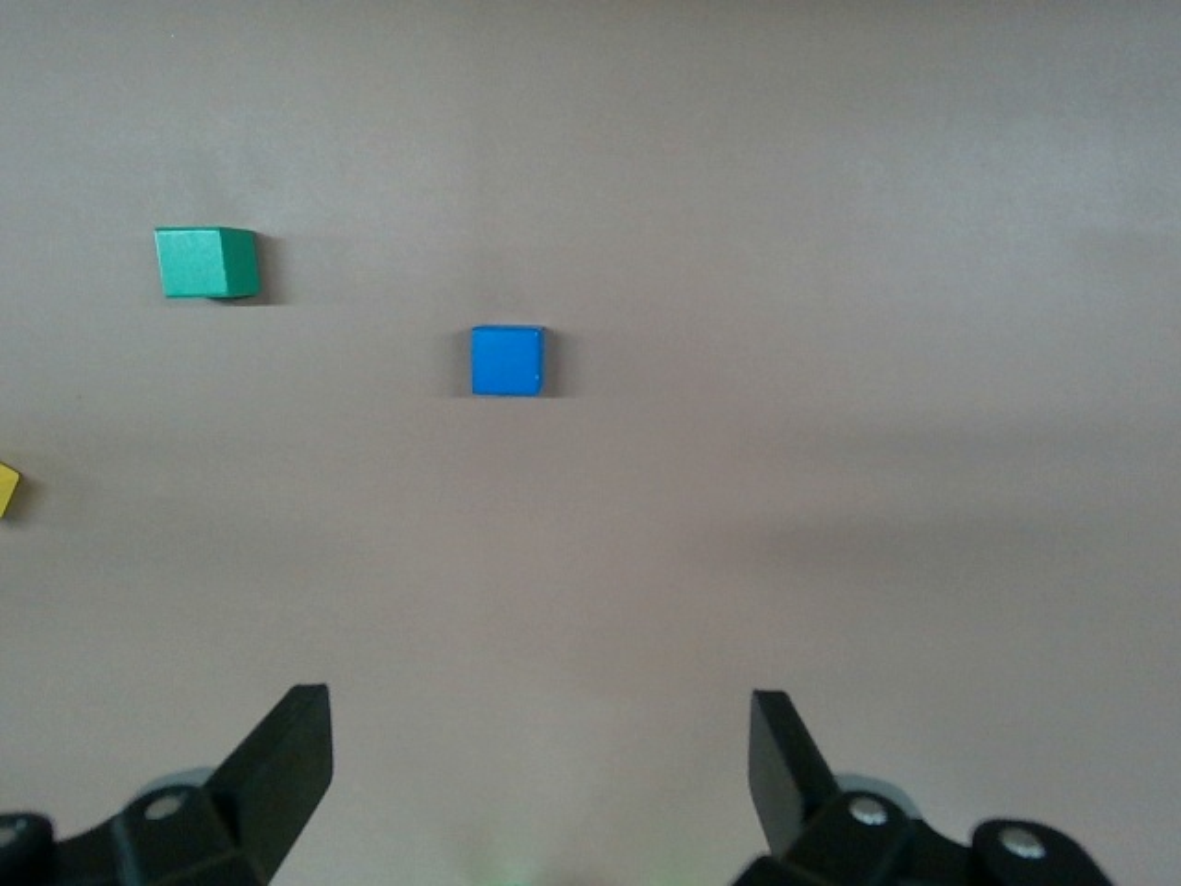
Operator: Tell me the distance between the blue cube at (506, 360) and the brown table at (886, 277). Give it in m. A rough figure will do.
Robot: Around 0.30 m, point to point.
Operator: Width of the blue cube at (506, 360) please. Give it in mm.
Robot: Close to 55 mm.
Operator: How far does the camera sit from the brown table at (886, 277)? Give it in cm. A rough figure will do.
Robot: Around 56 cm.
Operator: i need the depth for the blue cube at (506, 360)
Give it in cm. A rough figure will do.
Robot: That's 53 cm.
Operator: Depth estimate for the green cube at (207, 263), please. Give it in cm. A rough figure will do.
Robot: 51 cm, roughly.
